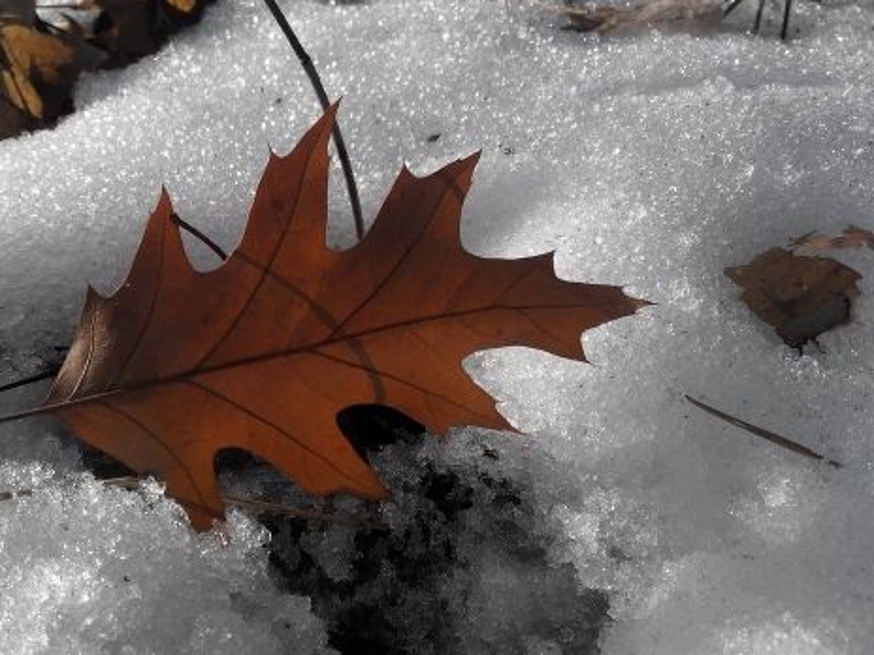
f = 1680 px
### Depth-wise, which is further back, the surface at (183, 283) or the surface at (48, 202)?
The surface at (48, 202).

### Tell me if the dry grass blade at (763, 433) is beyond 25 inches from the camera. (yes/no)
No.

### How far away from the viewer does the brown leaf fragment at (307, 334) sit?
15.9 inches.

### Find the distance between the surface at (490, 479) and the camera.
16.2 inches.

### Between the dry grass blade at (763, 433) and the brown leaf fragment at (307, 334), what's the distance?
4.4 inches.

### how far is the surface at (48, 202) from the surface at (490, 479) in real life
5.9 inches.

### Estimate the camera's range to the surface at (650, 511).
15.6 inches.

